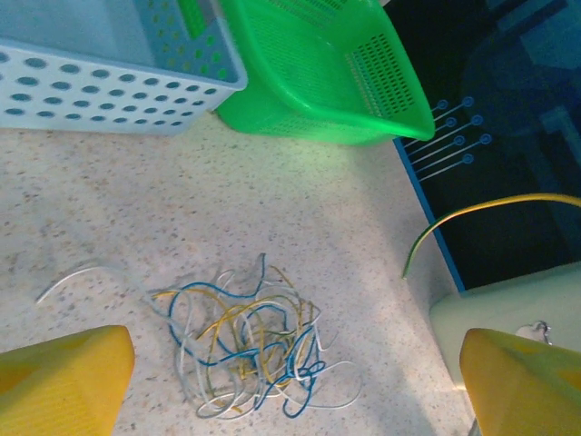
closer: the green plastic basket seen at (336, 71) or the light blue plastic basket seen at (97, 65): light blue plastic basket
